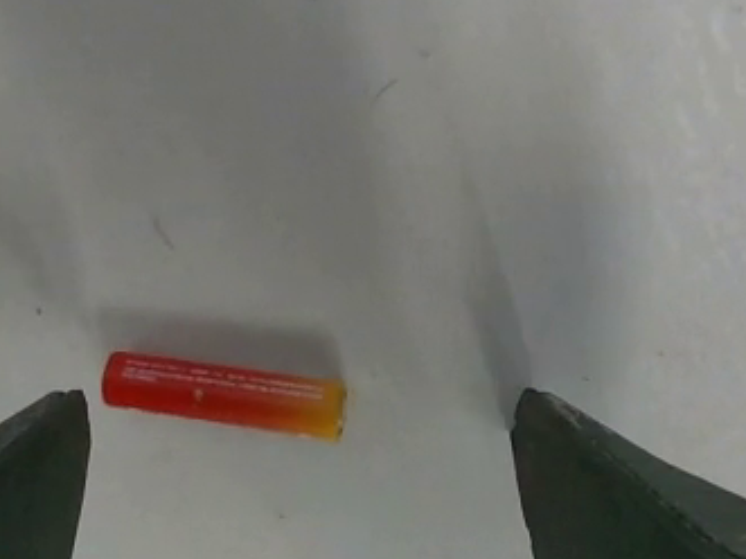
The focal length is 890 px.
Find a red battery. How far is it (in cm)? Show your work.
Pixel: (154, 384)
Edge pixels: (104, 374), (344, 411)
Span in the image = sqrt((344 - 104)^2 + (411 - 374)^2) = 243 px
Physical span ≈ 4.4 cm
Depth = focal length * physical span / span in the image = 890 * 4.4 / 243 = 16.1 cm
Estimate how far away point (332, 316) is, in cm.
15.5
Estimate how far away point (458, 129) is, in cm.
14.1
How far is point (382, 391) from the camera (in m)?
0.158
